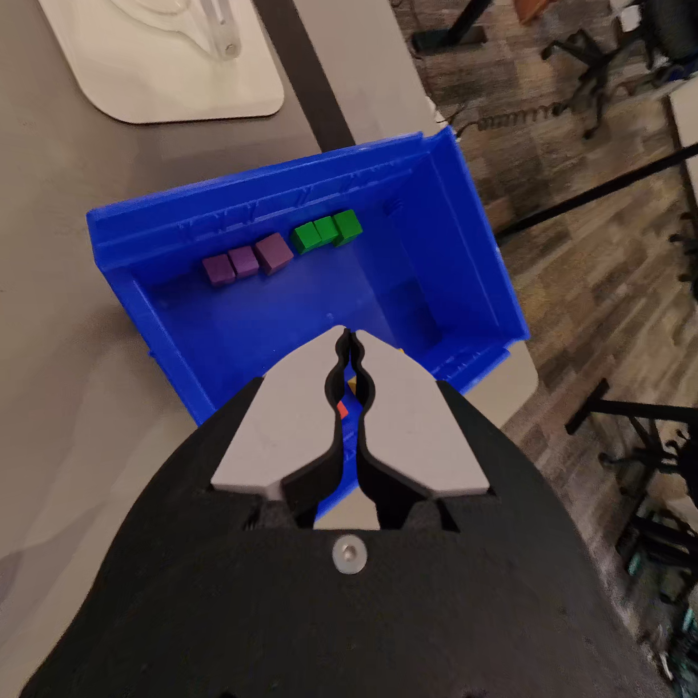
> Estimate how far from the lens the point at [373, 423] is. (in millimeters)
80 mm.
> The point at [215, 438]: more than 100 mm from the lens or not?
No.
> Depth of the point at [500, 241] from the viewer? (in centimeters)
163.5 cm.
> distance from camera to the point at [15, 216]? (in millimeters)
208 mm.
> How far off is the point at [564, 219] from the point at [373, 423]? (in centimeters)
252.6 cm.
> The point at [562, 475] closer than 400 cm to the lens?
Yes.
